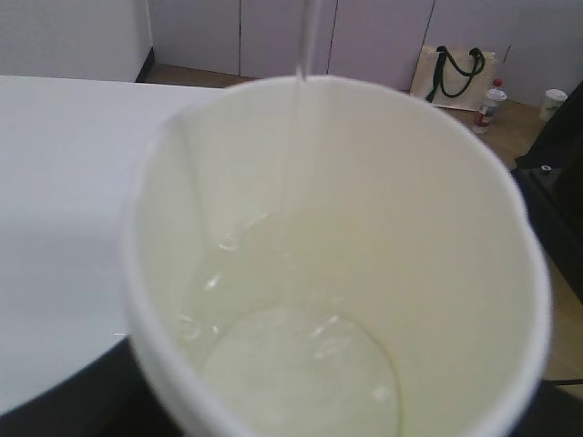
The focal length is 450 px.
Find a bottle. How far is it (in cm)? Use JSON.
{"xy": [495, 96], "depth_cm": 188.8}
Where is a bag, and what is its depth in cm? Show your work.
Location: (452, 79)
Edges: (417, 66), (490, 85)
Span in the image = √((490 - 417)² + (85 - 66)²) = 75 px
Actual span ≈ 33.2 cm
Distance = focal length · actual span / span in the image = 450 · 33.2 / 75 = 199.2 cm
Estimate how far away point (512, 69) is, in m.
2.02
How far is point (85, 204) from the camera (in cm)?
31.1
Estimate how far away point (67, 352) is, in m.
0.23
